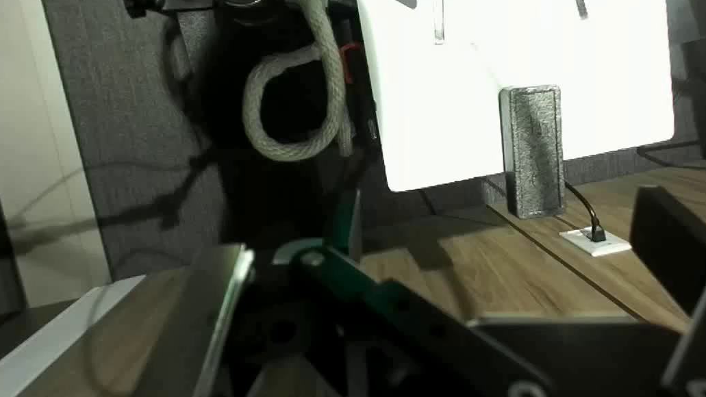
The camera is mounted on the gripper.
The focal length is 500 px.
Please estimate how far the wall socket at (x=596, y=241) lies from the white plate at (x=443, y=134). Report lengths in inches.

Estimated: 25.3 inches.

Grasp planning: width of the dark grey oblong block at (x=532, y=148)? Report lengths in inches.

Probably around 2.2 inches.

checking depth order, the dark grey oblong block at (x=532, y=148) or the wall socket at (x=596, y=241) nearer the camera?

The dark grey oblong block is closer.

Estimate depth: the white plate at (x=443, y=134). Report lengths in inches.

I'd estimate 19.0 inches.

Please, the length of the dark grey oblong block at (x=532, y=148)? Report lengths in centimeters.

Probably 12.7 centimeters.

